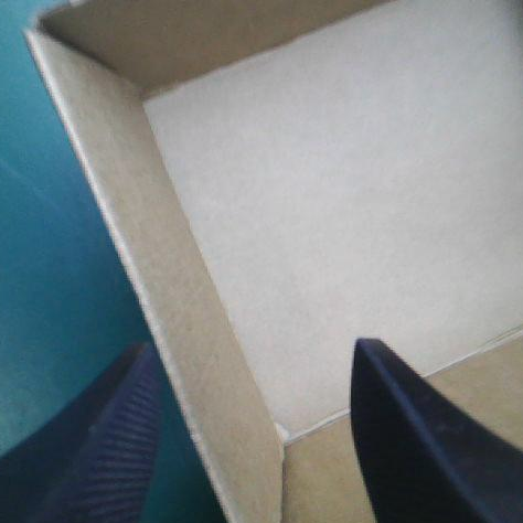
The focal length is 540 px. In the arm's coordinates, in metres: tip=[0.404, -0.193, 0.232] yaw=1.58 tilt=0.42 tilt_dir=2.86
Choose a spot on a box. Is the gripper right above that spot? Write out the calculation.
Box: pixel (318, 175)
Spot straight below the gripper: (219, 316)
Error right in the image ≈ 0.049 m
Error up in the image ≈ 0.065 m
Image right, in the arm's axes = (cos(yaw), sin(yaw)) = (cos(1.58), sin(1.58)) = (-0.009, 1.000)
Image up, in the arm's axes = (-sin(yaw), cos(yaw)) = (-1.000, -0.009)
Move = error right * image right + error up * image up = 0.049 * (-0.009, 1.000) + 0.065 * (-1.000, -0.009) = (-0.065, 0.048) m
New position = tip + move = (0.404, -0.193) + (-0.065, 0.048) = (0.339, -0.145) m
Length of the move = sqrt((-0.065)^2 + 0.048^2) = 0.081 m
Lined up (within 0.02 m)? 0.081 >= 0.02, so no
